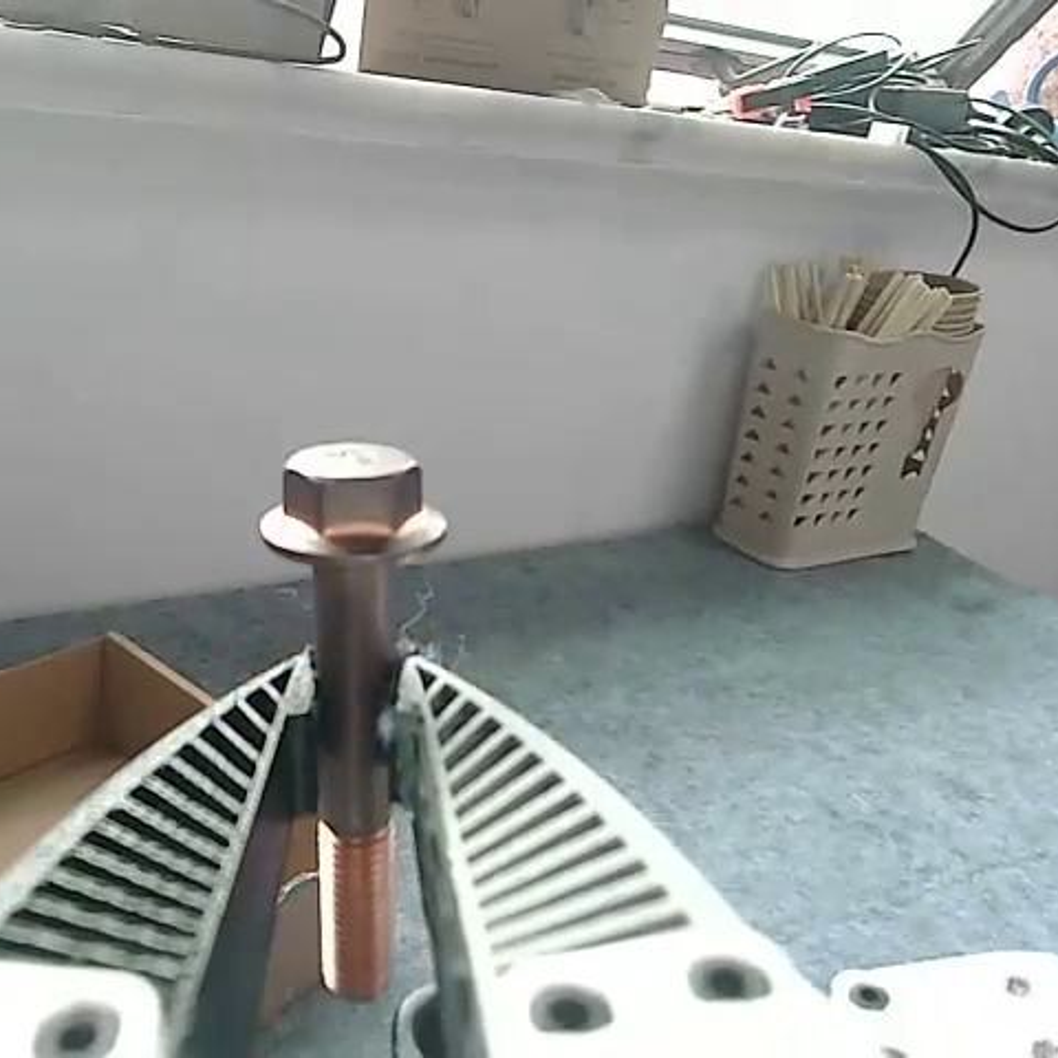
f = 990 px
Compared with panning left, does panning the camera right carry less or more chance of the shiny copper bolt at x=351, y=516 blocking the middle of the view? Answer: less
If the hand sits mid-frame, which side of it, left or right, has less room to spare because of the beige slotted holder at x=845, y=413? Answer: right
